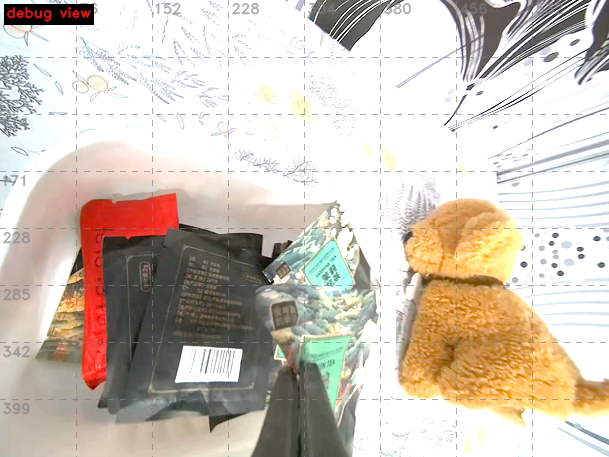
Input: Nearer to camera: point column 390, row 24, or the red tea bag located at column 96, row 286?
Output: Looking at point column 390, row 24 and the red tea bag located at column 96, row 286, what sits nearer the lens is the red tea bag located at column 96, row 286.
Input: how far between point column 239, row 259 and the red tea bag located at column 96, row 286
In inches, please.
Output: Going straight from point column 239, row 259 to the red tea bag located at column 96, row 286 covers 3.2in.
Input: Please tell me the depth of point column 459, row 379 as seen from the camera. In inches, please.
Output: The depth of point column 459, row 379 is 10.6in.
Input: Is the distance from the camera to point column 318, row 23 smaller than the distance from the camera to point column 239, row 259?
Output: no
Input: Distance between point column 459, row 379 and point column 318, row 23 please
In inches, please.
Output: The segment joining point column 459, row 379 and point column 318, row 23 has a length of 16.1in.
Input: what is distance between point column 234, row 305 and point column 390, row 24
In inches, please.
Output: The distance separating point column 234, row 305 and point column 390, row 24 is roughly 14.0in.
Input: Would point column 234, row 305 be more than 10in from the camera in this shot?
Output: no
